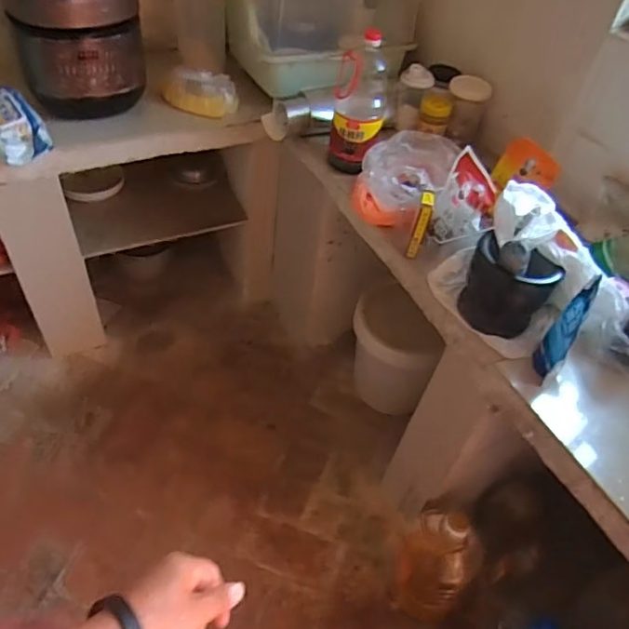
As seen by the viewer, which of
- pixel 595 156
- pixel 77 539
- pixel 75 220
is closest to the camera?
pixel 595 156

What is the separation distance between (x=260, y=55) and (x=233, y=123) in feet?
0.57

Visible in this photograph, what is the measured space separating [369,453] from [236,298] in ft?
2.20

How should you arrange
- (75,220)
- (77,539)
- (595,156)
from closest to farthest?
(595,156)
(77,539)
(75,220)

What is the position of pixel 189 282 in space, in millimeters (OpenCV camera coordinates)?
(-418, -107, 1819)

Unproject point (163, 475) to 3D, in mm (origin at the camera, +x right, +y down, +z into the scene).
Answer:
(-391, 418, 1407)

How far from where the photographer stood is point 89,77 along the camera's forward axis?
47.27 inches

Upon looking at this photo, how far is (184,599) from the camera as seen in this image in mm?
407

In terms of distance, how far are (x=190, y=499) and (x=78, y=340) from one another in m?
0.59

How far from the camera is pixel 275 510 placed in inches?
54.86

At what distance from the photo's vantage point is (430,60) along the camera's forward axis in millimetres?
1390

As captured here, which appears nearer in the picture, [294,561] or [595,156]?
[595,156]

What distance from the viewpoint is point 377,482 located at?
142.3 cm

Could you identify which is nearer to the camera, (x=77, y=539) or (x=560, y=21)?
(x=560, y=21)

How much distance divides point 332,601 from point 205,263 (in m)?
1.10

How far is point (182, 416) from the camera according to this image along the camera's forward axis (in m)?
1.53

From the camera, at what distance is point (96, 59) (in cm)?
119.7

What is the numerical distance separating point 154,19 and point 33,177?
54.0 centimetres

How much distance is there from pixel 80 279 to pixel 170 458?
540 mm

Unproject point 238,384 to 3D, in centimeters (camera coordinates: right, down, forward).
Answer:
(-22.1, 20.5, 158.6)

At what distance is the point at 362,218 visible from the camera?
115.4cm

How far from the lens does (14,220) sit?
1.30 metres

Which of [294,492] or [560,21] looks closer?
[560,21]
